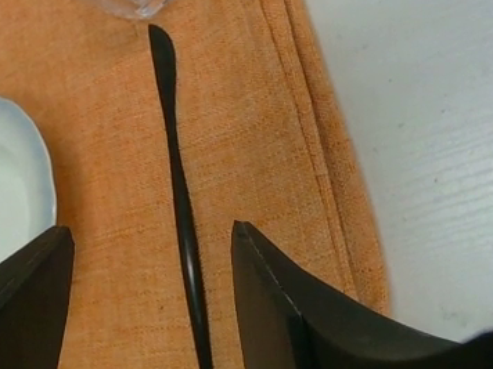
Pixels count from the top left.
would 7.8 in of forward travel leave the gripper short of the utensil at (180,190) No
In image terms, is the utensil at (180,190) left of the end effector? No
